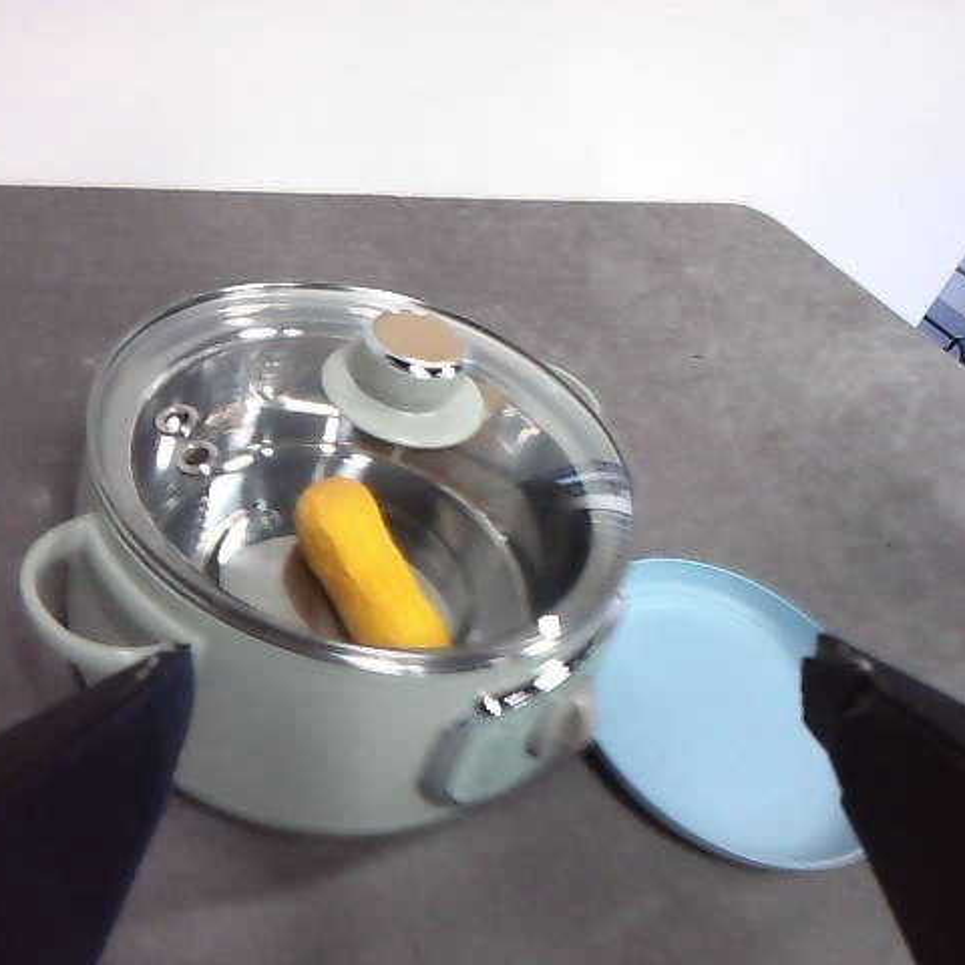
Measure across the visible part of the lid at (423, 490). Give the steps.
Physical size ≈ 23.7 cm
Opposite edges: (89, 414), (628, 537)
Apparent size = √((628 − 89)² + (537 − 414)²) = 553 px
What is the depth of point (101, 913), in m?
0.107
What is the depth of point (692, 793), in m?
0.473
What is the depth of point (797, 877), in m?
0.462
